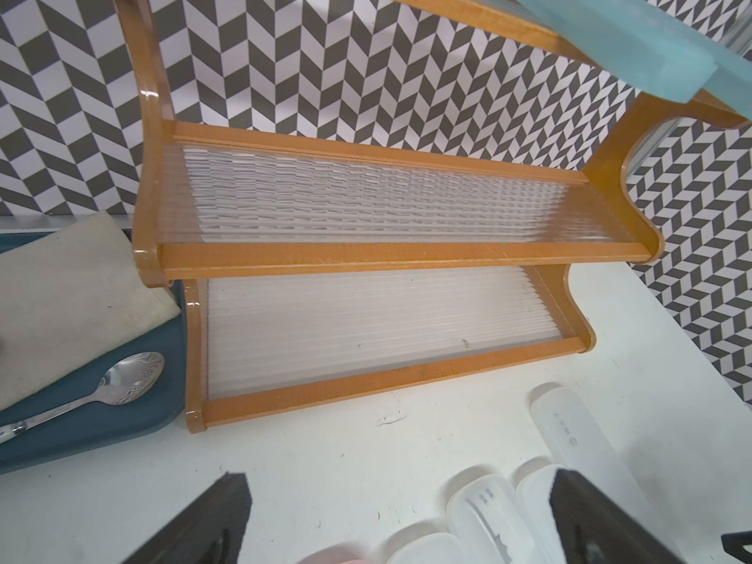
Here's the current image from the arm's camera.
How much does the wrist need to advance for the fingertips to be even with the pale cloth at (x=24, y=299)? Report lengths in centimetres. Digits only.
19

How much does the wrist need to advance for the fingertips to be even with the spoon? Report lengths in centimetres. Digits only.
15

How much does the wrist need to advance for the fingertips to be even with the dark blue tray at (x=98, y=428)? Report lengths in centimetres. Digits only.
12

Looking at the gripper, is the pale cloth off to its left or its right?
left

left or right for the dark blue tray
left

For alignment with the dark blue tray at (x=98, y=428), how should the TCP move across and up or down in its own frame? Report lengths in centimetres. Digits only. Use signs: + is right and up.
(-23, -12)

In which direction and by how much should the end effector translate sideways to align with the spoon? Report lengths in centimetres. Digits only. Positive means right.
-22

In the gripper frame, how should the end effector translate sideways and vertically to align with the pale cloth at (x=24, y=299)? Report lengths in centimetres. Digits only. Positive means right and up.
(-32, -4)

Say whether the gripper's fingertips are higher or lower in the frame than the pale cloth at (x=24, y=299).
lower

